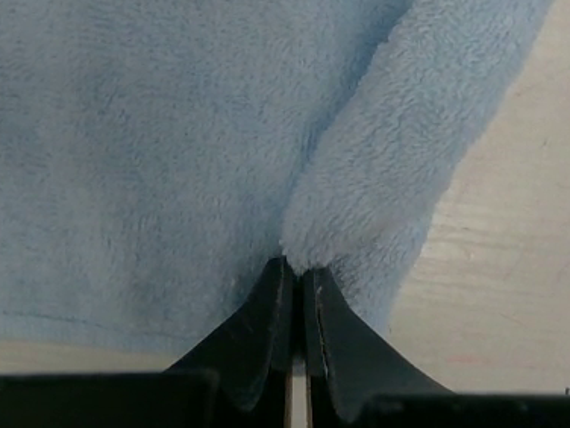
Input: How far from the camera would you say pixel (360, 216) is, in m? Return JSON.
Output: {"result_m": 0.135}
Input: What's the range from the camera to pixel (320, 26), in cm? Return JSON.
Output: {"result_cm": 13.7}
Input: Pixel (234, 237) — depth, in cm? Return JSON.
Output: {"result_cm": 14.7}
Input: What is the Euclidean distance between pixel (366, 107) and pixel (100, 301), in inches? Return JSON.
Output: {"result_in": 3.2}
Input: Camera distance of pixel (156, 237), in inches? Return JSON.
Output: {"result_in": 5.8}
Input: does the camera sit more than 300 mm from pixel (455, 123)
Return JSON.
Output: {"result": false}
